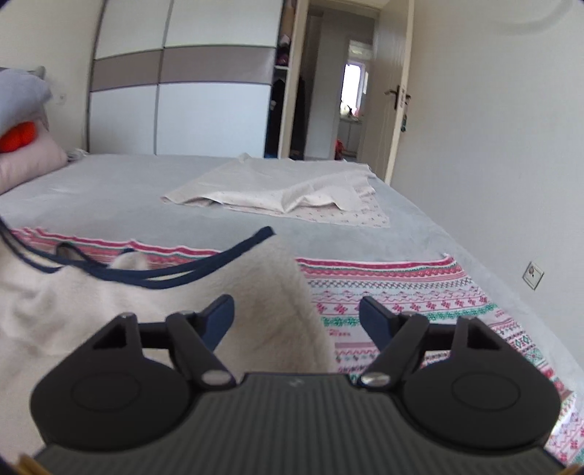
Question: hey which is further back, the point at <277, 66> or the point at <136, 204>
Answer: The point at <277, 66> is the more distant one.

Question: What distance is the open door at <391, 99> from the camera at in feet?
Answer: 5.6 ft, roughly.

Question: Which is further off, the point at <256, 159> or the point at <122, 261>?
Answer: The point at <256, 159>.

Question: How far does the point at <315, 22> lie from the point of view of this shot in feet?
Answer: The camera is 9.0 ft from the point at <315, 22>.

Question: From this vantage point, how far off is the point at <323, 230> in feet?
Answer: The point at <323, 230> sits about 1.8 ft away.

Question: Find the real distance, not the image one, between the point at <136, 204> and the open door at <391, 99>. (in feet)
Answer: Around 6.0 ft, point to point.

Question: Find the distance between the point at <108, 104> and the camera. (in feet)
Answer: Maybe 5.3 ft.

